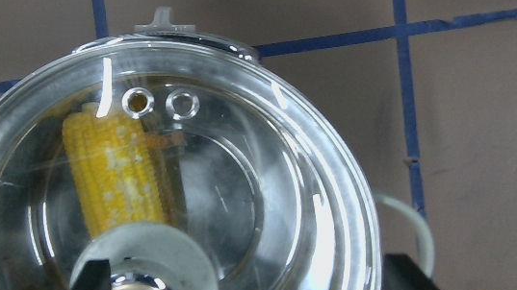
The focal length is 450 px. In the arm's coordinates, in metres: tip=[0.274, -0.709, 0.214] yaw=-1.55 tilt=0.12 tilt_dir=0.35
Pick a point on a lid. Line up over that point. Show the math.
Lid: at (156, 128)
Going straight down, the gripper lands at: (236, 182)
Gap right in the picture ≈ -0.053 m
Gap up in the picture ≈ 0.043 m
Picture right, in the arm's axes = (cos(yaw), sin(yaw)) = (cos(-1.55), sin(-1.55)) = (0.021, -1.000)
Picture up, in the arm's axes = (-sin(yaw), cos(yaw)) = (1.000, 0.021)
Move = gap right * picture right + gap up * picture up = -0.053 * (0.021, -1.000) + 0.043 * (1.000, 0.021) = (0.042, 0.054) m
Goal = tip + move = (0.274, -0.709) + (0.042, 0.054) = (0.316, -0.655) m
Distance to move = sqrt(0.042^2 + 0.054^2) = 0.068 m
Lined up to begin with (within 0.02 m)? 0.068 >= 0.02, so no
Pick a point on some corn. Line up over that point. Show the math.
Corn: at (107, 150)
Going straight down, the gripper lands at: (236, 182)
Gap right in the picture ≈ -0.080 m
Gap up in the picture ≈ 0.031 m
Picture right, in the arm's axes = (cos(yaw), sin(yaw)) = (cos(-1.55), sin(-1.55)) = (0.021, -1.000)
Picture up, in the arm's axes = (-sin(yaw), cos(yaw)) = (1.000, 0.021)
Move = gap right * picture right + gap up * picture up = -0.080 * (0.021, -1.000) + 0.031 * (1.000, 0.021) = (0.029, 0.081) m
Goal = tip + move = (0.274, -0.709) + (0.029, 0.081) = (0.303, -0.628) m
Distance to move = sqrt(0.029^2 + 0.081^2) = 0.086 m
Lined up to begin with (within 0.02 m)? 0.086 >= 0.02, so no
